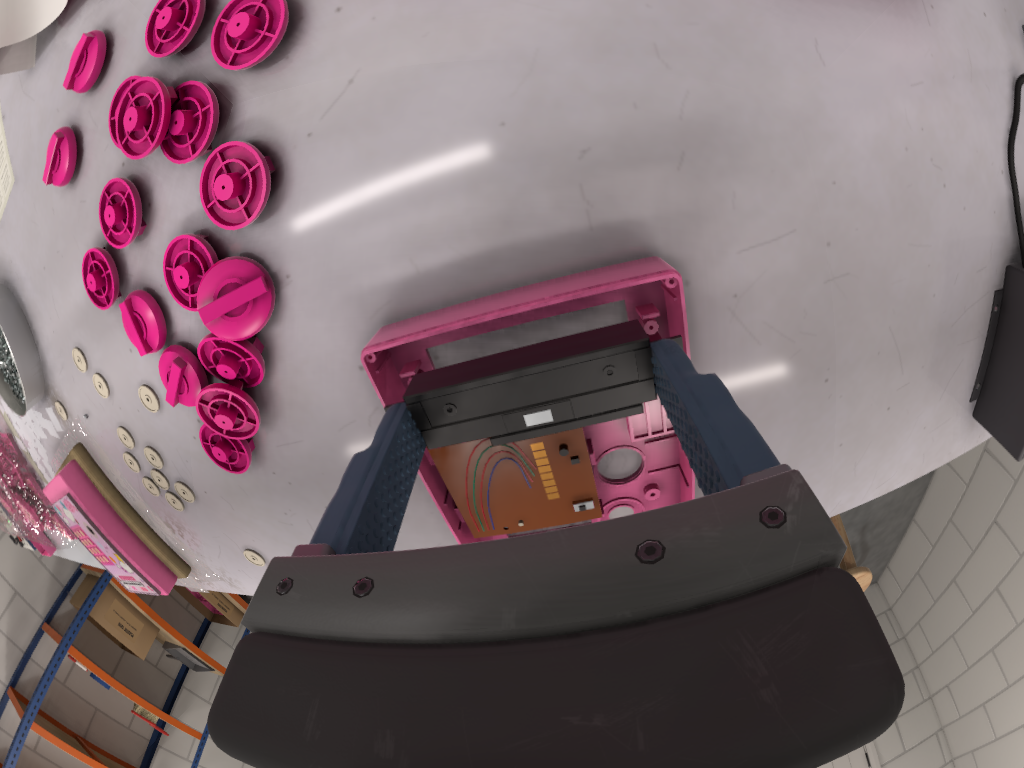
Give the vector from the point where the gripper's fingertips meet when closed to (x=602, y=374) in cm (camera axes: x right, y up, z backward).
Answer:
(2.5, 0.7, 1.1)

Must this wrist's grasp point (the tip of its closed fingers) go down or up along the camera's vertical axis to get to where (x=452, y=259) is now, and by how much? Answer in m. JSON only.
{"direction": "up", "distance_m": 0.058}

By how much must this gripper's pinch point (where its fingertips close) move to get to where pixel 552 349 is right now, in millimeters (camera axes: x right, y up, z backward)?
(8, 17, 5)

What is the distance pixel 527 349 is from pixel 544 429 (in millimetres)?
31

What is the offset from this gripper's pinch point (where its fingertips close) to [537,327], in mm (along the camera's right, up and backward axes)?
(4, 30, -31)

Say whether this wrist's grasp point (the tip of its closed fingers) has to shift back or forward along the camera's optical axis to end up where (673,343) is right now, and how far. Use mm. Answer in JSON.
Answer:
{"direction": "back", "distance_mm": 19}

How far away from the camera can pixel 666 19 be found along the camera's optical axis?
113 mm

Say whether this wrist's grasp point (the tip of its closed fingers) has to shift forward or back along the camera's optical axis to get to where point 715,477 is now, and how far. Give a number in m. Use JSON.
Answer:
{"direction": "back", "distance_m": 0.070}

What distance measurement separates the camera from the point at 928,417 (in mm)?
201

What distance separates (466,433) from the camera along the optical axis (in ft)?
0.517

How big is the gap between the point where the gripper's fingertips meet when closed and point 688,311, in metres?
0.087

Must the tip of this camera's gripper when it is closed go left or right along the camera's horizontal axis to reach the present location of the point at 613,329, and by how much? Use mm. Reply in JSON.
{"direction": "right", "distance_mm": 30}

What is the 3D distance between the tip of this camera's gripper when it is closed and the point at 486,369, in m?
0.019

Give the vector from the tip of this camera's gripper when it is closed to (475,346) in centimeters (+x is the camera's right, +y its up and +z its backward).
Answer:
(-2.4, 2.2, -3.7)

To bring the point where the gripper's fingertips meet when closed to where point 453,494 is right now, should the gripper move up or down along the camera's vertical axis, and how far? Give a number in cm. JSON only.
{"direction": "down", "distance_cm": 5.5}

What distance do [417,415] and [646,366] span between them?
8.7 centimetres

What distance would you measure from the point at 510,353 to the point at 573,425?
36 millimetres

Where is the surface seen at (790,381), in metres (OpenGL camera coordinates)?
(0.154, 0.001, -0.193)

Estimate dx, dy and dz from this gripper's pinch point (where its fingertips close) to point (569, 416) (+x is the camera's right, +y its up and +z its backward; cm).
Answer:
(1.4, -0.8, 0.3)

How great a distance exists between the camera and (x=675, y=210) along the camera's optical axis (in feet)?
0.510
